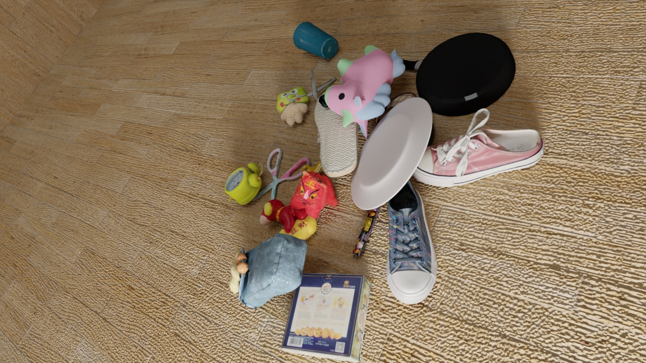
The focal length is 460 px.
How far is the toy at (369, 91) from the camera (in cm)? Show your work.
Opposite edges: (380, 49), (343, 126)
Real size across the line of sight ≈ 18.6 cm
Apparent size = √((380 − 343)² + (126 − 49)²) = 85 px
Depth = focal length × real size / apparent size = 460 × 18.6 / 85 = 100.7 cm
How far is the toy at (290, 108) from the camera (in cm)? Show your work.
Opposite edges: (292, 88), (292, 125)
Real size across the line of sight ≈ 9.6 cm
Apparent size = 125 − 88 = 37 px
Depth = focal length × real size / apparent size = 460 × 9.6 / 37 = 119.4 cm
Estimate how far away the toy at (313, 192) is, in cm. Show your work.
Opposite edges: (297, 187), (337, 204)
Real size across the line of sight ≈ 9.2 cm
Apparent size = √((337 − 297)² + (204 − 187)²) = 43 px
Depth = focal length × real size / apparent size = 460 × 9.2 / 43 = 98.4 cm
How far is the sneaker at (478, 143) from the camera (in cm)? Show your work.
Opposite edges: (413, 173), (542, 138)
Real size across the line of sight ≈ 24.1 cm
Apparent size = √((542 − 413)² + (173 − 138)²) = 134 px
Depth = focal length × real size / apparent size = 460 × 24.1 / 134 = 82.7 cm
